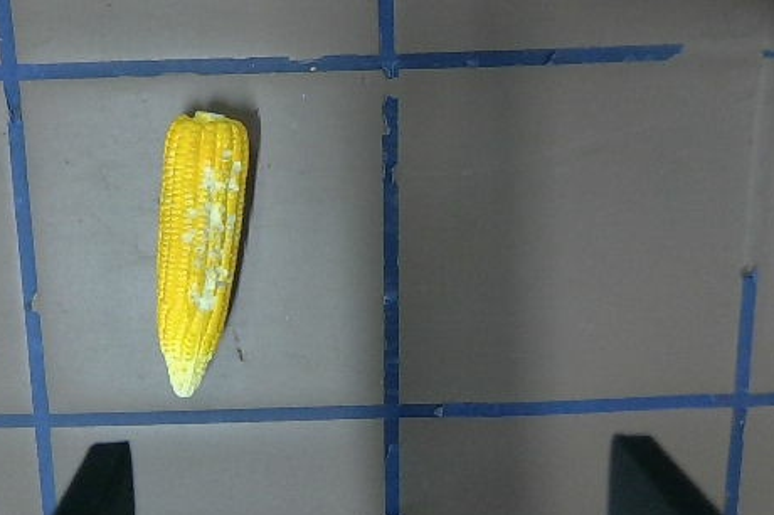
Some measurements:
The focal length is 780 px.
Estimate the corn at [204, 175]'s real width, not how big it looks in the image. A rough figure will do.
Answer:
About 5 centimetres.
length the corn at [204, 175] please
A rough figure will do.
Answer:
Probably 18 centimetres.
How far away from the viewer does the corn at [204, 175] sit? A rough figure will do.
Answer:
Somewhere near 46 centimetres.
